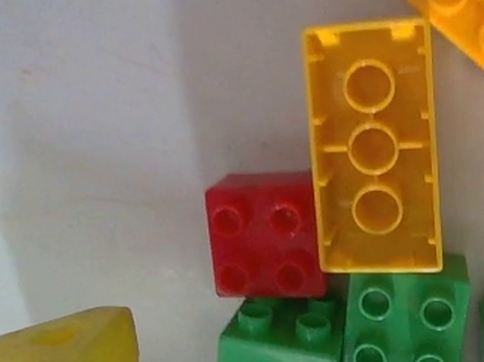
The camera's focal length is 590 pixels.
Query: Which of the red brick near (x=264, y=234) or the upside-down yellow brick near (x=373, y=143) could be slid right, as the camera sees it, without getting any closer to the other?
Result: the upside-down yellow brick
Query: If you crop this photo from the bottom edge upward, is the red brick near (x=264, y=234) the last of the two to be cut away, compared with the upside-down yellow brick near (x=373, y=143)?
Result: no
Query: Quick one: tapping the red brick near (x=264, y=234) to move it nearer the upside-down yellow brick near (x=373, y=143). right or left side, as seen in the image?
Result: left
